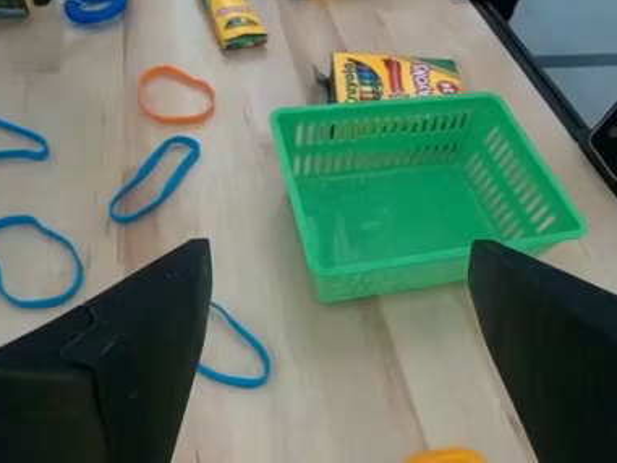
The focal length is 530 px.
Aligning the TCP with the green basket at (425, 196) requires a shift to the right.
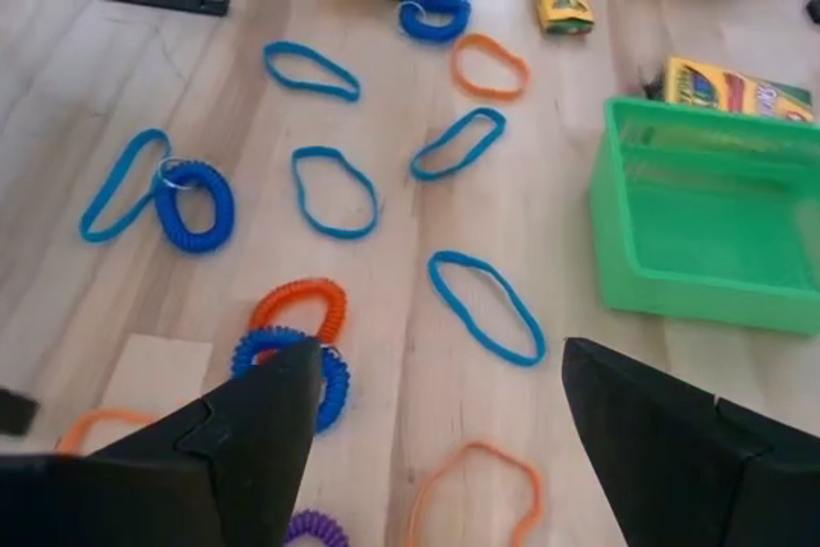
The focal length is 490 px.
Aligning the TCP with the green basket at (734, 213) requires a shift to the right.
